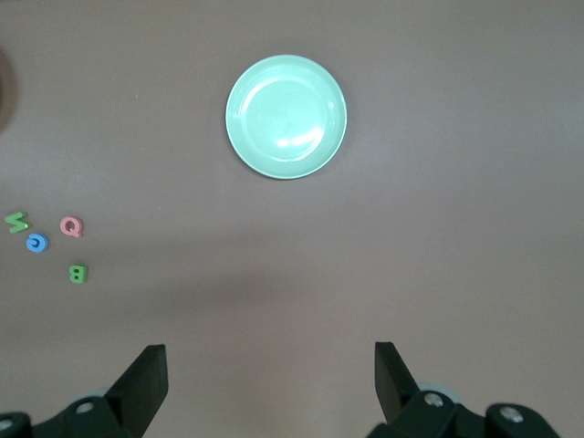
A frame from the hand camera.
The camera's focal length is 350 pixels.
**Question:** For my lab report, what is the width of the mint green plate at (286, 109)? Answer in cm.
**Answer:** Somewhere near 19.5cm.

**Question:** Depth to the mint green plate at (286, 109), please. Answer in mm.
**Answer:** Depth: 590mm.

